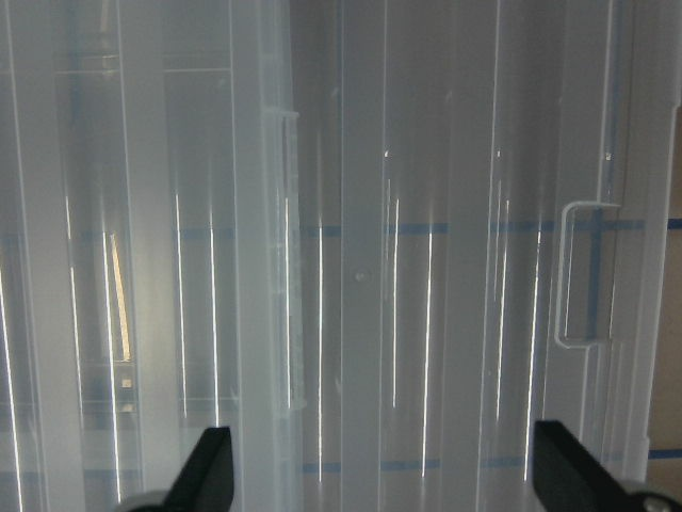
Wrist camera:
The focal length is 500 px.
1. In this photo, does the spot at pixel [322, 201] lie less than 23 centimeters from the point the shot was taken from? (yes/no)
No
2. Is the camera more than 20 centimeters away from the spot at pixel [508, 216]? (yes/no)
Yes
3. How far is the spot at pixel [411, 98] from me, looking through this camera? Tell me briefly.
The z-distance from the camera to the spot at pixel [411, 98] is 45.0 centimeters.
